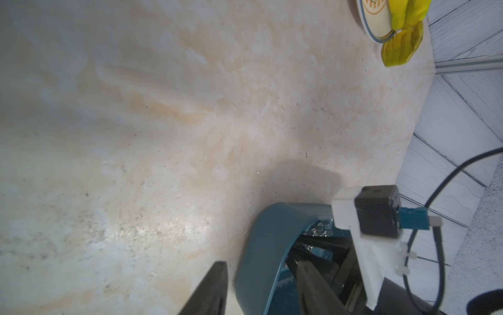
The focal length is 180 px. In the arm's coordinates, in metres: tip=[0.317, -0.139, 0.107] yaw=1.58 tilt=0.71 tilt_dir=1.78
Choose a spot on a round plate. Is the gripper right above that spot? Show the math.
Round plate: at (374, 11)
Where the gripper would land: (191, 195)
Error right in the image ≈ 0.282 m
Error up in the image ≈ 0.188 m
Image right, in the arm's axes = (cos(yaw), sin(yaw)) = (cos(1.58), sin(1.58)) = (-0.009, 1.000)
Image up, in the arm's axes = (-sin(yaw), cos(yaw)) = (-1.000, -0.009)
Move = error right × image right + error up × image up = 0.282 × (-0.009, 1.000) + 0.188 × (-1.000, -0.009) = (-0.191, 0.280) m
New position = tip + move = (0.317, -0.139) + (-0.191, 0.280) = (0.126, 0.141) m
Distance to move = √((-0.191)² + 0.280²) = 0.339 m
Lined up (within 0.02 m)? 0.339 ≥ 0.02, so no
